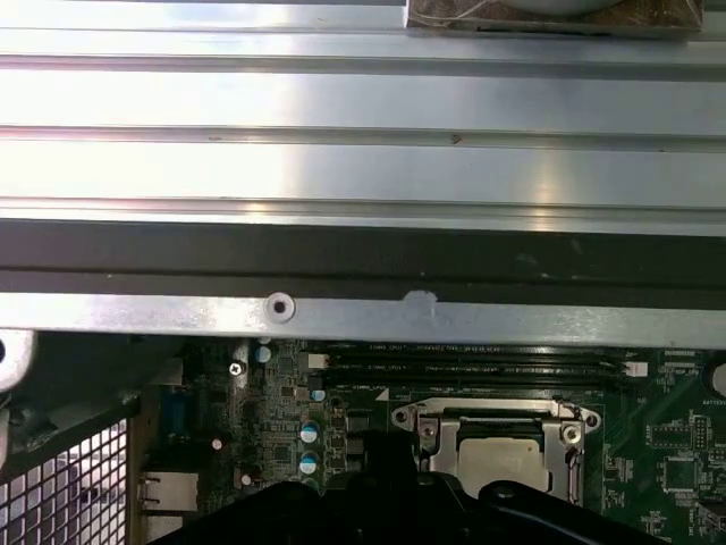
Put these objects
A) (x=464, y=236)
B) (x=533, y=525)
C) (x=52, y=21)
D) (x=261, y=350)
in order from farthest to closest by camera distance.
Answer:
(x=52, y=21) → (x=261, y=350) → (x=533, y=525) → (x=464, y=236)

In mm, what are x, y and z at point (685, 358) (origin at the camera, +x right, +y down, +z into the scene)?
(161, 40, 221)

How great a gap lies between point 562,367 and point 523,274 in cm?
17.0

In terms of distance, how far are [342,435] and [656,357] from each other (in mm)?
160

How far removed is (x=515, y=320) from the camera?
7.3 centimetres

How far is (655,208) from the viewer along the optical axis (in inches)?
9.83

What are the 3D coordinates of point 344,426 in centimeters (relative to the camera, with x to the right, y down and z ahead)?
(-0.8, 7.3, 22.1)

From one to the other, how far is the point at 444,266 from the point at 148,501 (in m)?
0.186

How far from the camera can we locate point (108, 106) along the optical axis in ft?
0.814

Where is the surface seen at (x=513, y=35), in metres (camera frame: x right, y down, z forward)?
(0.085, -0.135, 0.249)

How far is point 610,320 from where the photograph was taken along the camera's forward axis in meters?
0.073

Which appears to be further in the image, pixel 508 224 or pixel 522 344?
pixel 508 224

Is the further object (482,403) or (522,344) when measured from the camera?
(482,403)

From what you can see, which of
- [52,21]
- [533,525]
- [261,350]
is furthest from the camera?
[52,21]

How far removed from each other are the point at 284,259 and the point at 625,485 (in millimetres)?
231

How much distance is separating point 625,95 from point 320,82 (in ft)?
0.560

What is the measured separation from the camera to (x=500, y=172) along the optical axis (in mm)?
252

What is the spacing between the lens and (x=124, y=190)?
24.8cm

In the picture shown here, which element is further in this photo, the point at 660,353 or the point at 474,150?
the point at 474,150

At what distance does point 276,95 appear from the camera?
249 mm

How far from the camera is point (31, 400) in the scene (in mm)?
97

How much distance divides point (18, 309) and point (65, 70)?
23.7 cm

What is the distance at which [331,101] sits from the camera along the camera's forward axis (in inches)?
9.83
